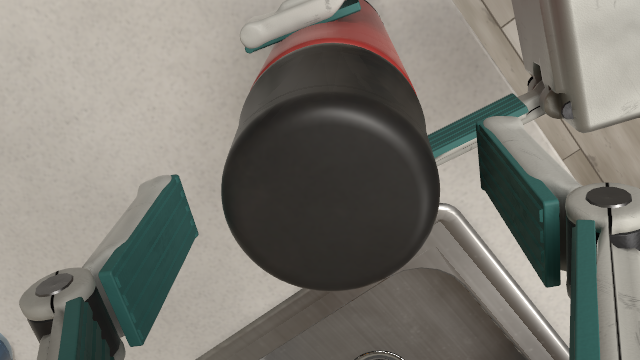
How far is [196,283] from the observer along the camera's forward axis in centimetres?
50.0

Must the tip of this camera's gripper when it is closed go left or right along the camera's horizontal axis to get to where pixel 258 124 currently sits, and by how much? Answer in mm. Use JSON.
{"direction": "left", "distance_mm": 21}

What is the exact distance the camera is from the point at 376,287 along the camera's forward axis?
70.1cm

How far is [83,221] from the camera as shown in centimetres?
47.6

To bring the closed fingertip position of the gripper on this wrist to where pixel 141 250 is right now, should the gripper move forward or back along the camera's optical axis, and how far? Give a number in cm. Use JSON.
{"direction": "back", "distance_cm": 2.4}

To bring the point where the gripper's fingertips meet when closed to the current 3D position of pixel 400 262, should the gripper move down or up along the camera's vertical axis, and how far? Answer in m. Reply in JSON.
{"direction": "down", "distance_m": 0.021}

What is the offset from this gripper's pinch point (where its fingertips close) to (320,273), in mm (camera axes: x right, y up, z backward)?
(-3, -24, -2)

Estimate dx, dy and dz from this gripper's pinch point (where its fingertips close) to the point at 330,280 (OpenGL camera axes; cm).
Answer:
(0.0, -2.7, -0.3)

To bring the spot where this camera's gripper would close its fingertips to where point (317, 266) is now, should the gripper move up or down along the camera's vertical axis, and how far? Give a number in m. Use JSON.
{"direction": "down", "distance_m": 0.022}

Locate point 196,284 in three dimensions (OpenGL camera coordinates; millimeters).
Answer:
(-114, -96, -500)

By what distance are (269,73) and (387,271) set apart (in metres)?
0.086

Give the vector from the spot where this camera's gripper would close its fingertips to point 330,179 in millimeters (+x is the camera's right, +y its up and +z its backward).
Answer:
(0, 6, 12)

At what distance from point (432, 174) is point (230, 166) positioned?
0.198 feet

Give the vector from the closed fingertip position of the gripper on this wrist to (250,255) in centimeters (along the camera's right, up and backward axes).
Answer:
(-2.5, -1.9, -0.2)

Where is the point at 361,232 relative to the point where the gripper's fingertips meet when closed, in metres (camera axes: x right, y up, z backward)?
(0.010, -0.011, 0.005)

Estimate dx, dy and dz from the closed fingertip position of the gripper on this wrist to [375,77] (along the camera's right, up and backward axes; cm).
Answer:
(1.5, 4.0, -0.8)

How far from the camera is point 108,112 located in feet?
1.421

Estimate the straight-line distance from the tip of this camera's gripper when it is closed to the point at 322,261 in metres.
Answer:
0.020

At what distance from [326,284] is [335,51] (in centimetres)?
8.4

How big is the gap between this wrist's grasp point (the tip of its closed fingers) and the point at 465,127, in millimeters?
133
